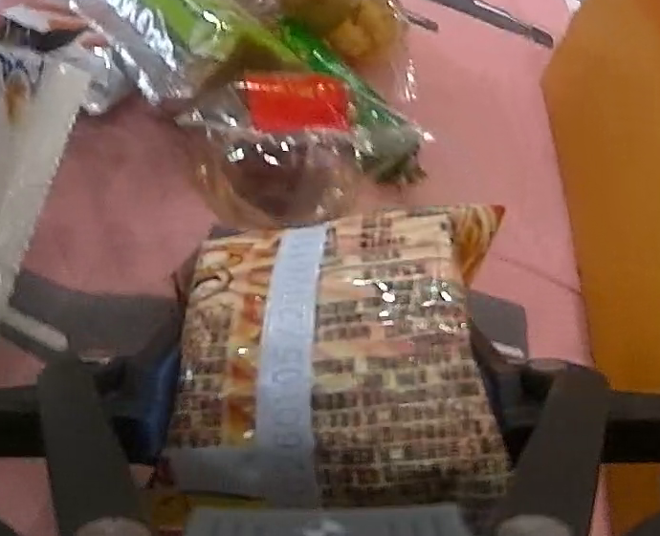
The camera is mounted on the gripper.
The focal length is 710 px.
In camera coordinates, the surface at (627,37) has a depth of 268 mm.
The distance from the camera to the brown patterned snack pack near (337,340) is 101 mm.
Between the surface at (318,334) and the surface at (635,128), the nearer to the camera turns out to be the surface at (318,334).
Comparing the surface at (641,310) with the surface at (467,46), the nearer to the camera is the surface at (641,310).
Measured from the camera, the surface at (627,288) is 216 mm away.
